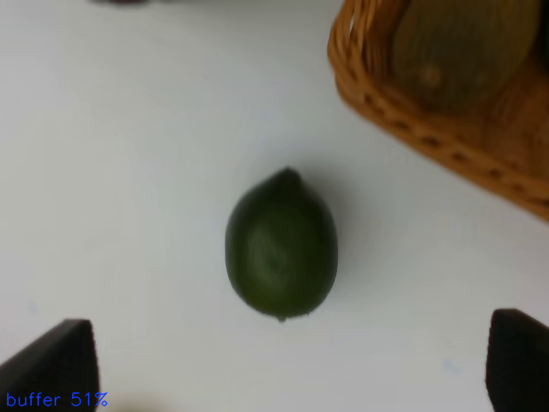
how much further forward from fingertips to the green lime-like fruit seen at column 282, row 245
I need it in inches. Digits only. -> 4.0
